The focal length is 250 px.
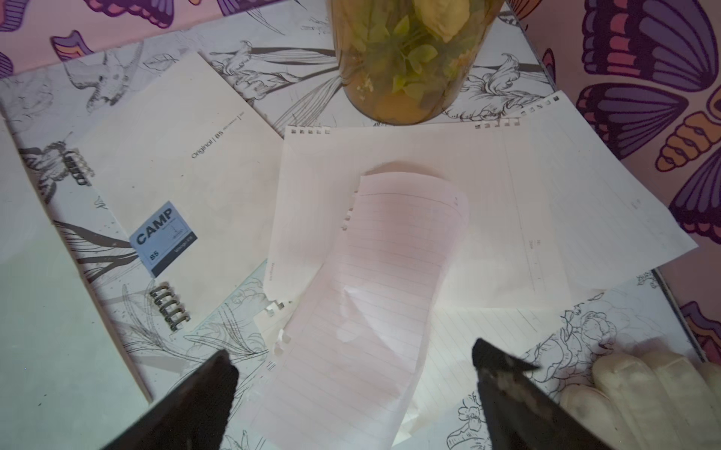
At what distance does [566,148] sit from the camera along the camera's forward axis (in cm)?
25.8

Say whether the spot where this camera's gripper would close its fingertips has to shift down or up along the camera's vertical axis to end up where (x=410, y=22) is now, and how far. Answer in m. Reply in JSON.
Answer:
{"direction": "up", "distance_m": 0.184}

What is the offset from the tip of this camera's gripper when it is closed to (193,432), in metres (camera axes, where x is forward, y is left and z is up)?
(-0.019, 0.049, -0.009)

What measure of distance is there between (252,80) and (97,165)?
203mm

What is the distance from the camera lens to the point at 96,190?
0.944ft

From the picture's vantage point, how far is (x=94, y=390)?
23.2 cm

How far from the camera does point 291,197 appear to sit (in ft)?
0.88

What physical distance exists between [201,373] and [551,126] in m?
0.34

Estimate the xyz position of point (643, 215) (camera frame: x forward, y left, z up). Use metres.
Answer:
(0.229, -0.263, 0.005)

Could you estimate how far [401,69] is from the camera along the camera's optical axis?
0.724ft

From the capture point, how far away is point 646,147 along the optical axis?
24.8 centimetres

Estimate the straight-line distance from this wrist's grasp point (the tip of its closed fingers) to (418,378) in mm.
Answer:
151

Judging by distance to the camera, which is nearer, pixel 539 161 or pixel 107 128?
pixel 539 161

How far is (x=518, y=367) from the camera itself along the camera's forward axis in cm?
21.2

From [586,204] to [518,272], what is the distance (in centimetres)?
9.5

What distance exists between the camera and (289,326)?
0.23m

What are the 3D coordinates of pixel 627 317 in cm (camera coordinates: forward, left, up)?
(21.7, -23.5, -7.8)

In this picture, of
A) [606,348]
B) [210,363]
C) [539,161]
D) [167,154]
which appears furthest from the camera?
[167,154]

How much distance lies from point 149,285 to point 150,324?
1.38 inches

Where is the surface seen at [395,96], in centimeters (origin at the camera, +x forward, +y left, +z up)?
(24.8, -4.1, 11.4)

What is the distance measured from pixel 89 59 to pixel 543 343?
2.043 feet

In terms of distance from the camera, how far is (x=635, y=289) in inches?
8.79

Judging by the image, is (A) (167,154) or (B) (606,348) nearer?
(B) (606,348)

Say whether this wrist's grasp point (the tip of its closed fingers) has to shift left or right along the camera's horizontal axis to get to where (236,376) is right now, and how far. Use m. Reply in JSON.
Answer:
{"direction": "left", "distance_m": 0.048}

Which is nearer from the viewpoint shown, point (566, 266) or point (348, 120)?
point (566, 266)

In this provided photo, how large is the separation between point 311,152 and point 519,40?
0.27 m

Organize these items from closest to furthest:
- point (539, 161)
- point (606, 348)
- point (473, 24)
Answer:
point (473, 24) < point (606, 348) < point (539, 161)
